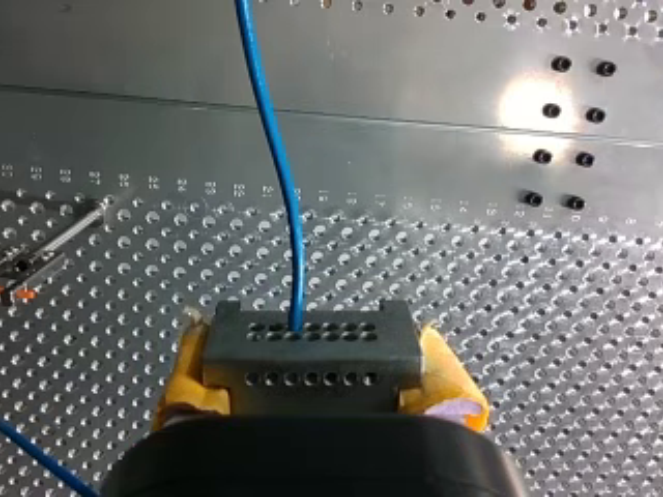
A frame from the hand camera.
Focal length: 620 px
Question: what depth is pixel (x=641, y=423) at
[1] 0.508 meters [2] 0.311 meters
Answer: 1

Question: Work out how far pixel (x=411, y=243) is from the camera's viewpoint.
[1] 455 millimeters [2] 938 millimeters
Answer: 1

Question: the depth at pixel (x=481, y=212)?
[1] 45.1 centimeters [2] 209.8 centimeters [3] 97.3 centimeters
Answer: 1

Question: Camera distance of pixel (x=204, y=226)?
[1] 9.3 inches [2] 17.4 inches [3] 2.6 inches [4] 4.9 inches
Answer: 2

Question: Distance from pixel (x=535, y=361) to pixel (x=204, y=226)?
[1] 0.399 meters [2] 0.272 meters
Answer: 2

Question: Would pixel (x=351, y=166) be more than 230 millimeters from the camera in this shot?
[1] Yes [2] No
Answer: 1

